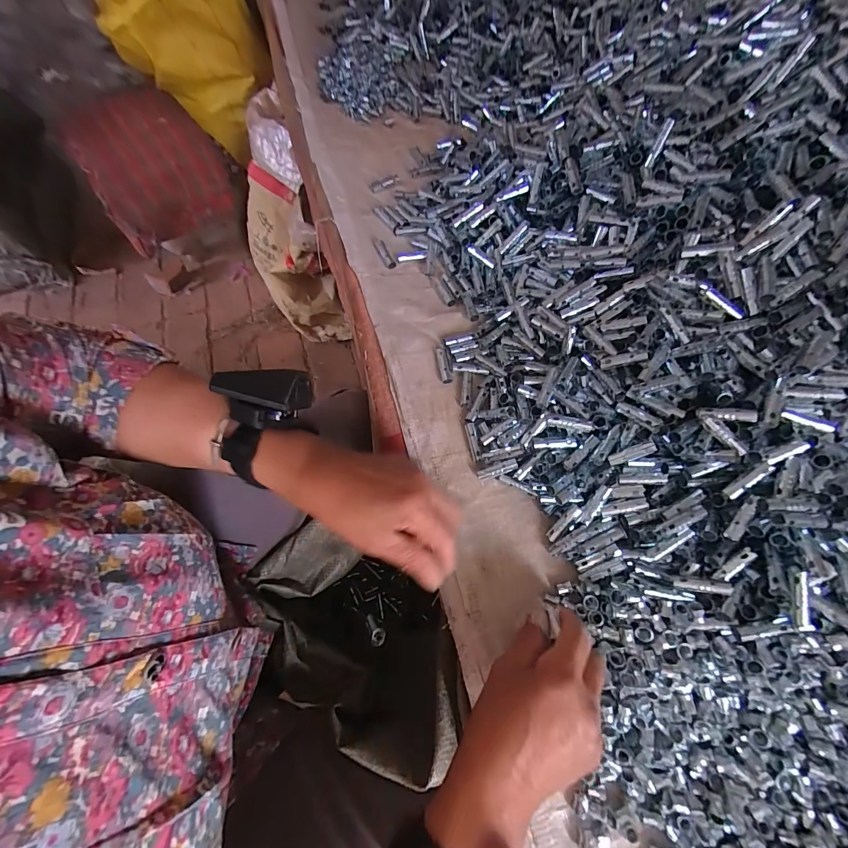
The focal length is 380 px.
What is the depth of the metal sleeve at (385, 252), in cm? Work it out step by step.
Endpoints: (375, 239), (393, 269)
True size ≈ 4.3 cm
Size in pixels = sqrt((393 - 375)^2 + (269 - 239)^2) = 35 px
Distance = focal length * true size / size in pixels = 380 * 4.3 / 35 = 46.7 cm
